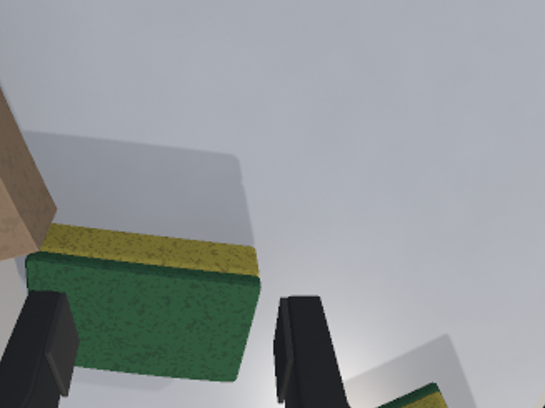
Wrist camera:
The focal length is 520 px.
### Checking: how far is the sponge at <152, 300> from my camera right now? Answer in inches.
7.4 in

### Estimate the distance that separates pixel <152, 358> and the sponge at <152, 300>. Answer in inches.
1.3 in

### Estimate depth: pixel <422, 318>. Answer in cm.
24.5 cm

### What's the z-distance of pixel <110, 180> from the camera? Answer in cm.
18.8 cm

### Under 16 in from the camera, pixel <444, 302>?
yes

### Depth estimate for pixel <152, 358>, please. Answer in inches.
8.0 in

